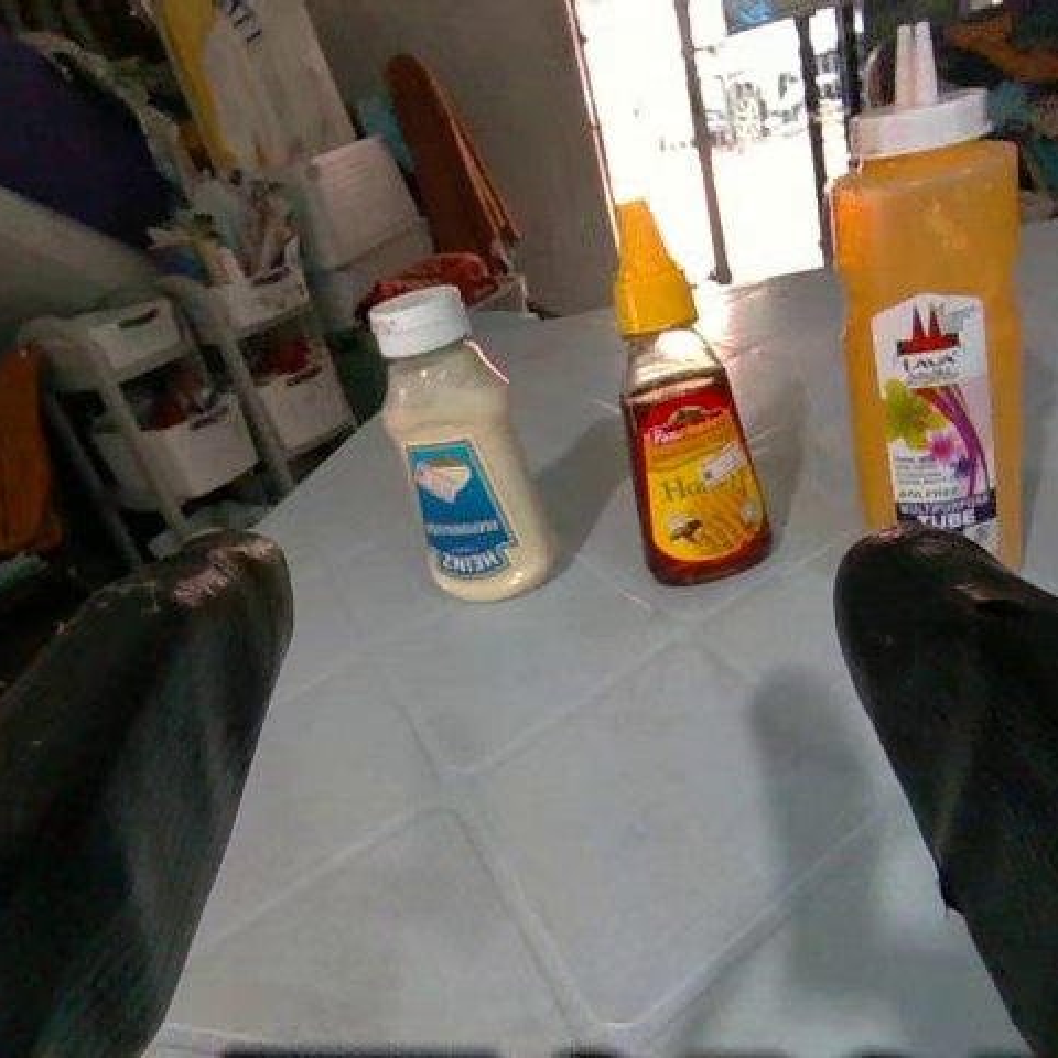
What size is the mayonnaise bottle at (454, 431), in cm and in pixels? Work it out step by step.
True size ~ 14.2 cm
Edges: (411, 295), (506, 595)
Size in pixels = sqrt((506 - 411)**2 + (595 - 295)**2) = 315 px
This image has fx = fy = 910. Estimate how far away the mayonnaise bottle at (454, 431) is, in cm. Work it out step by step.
Depth = focal length * true size / size in pixels = 910 * 14.2 / 315 = 41.0 cm
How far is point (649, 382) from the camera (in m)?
0.365
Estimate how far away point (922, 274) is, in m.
0.279
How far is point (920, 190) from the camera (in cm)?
27.0
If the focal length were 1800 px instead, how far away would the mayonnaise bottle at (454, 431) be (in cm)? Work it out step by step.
Depth = focal length * true size / size in pixels = 1800 * 14.2 / 315 = 81.1 cm
